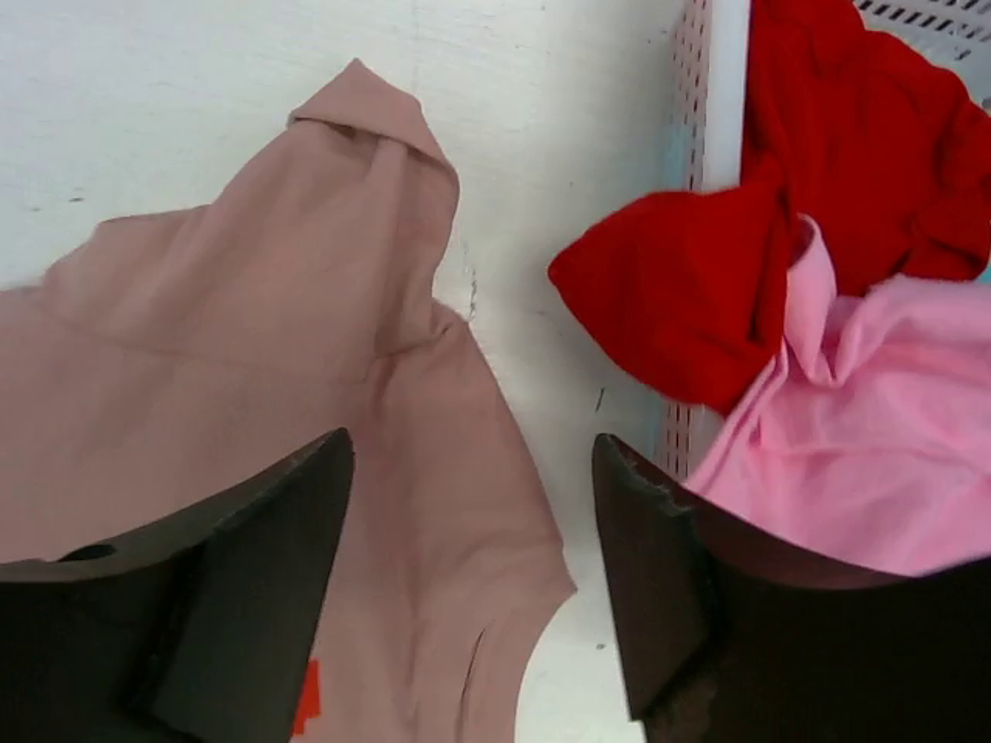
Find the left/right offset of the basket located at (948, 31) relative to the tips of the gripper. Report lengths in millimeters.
244 mm right, more or less.
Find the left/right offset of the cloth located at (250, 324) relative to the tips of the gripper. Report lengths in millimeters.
100 mm left, more or less.
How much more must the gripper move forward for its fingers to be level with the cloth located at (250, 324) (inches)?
Roughly 4.0 in ahead of the tips.
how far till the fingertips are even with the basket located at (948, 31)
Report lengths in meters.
The basket located at (948, 31): 0.264 m.
